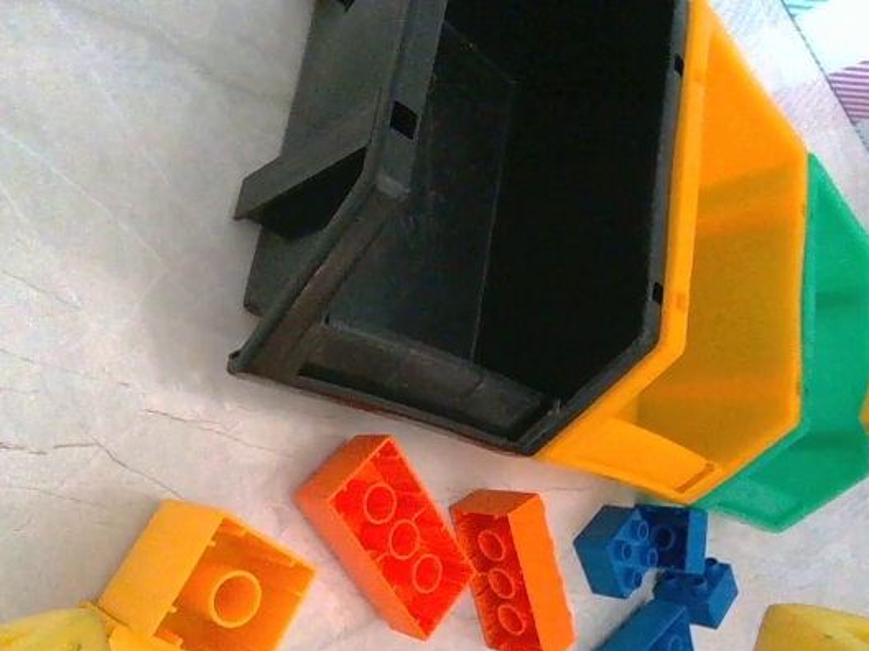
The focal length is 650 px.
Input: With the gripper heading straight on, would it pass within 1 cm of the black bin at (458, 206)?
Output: No
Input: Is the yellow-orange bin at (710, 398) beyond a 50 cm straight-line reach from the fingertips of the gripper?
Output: No
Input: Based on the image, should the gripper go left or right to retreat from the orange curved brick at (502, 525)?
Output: Left
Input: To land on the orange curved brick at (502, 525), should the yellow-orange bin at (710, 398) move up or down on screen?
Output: Down
